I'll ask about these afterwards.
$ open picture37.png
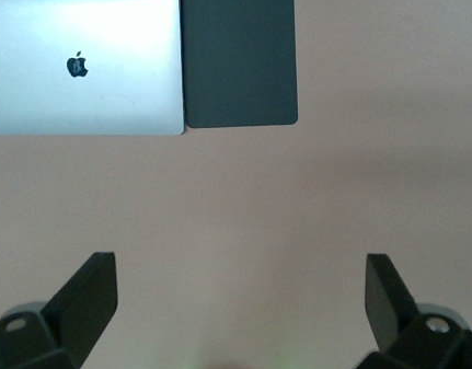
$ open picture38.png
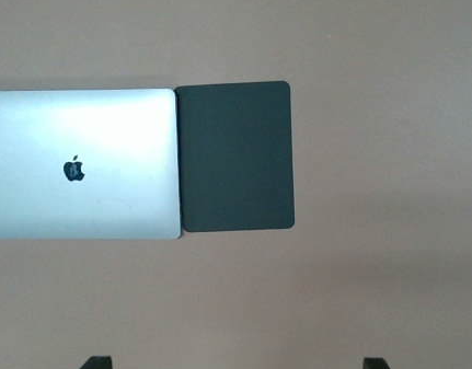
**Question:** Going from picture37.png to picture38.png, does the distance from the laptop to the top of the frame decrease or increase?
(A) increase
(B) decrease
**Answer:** (A)

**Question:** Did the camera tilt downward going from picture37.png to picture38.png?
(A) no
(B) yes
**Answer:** (A)

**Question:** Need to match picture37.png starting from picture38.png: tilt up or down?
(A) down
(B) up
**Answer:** (A)

